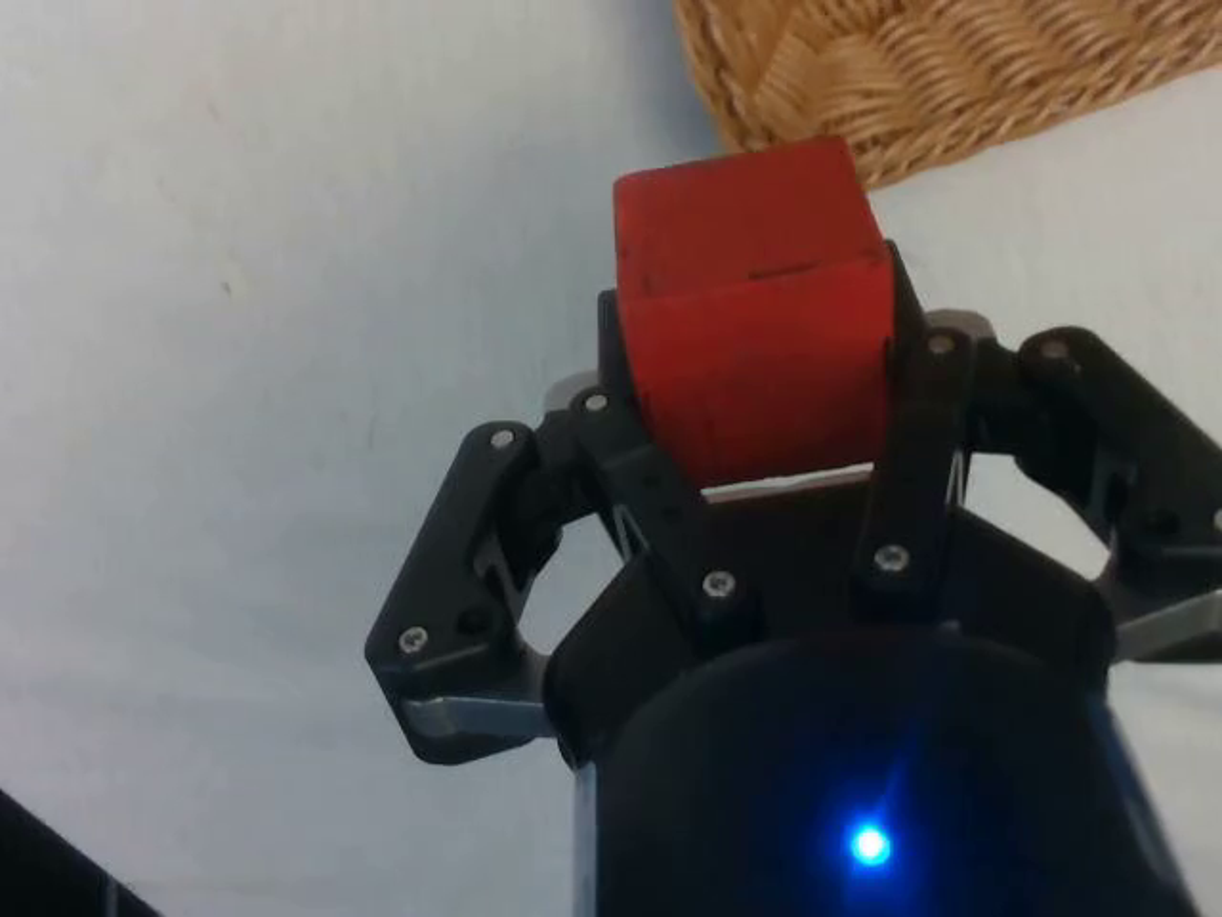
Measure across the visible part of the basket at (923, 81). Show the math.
Real size ≈ 12.7 cm
Edge pixels: (701, 93), (1137, 93)
Size in the image = 1137 - 701 = 436 px
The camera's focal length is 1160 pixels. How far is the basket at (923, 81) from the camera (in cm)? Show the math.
Depth = focal length × real size / size in the image = 1160 × 12.7 / 436 = 33.8 cm
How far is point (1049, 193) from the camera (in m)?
0.432
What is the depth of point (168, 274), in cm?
44.1
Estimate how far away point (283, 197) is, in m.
0.423
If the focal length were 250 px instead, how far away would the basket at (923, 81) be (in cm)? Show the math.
Depth = focal length × real size / size in the image = 250 × 12.7 / 436 = 7.3 cm
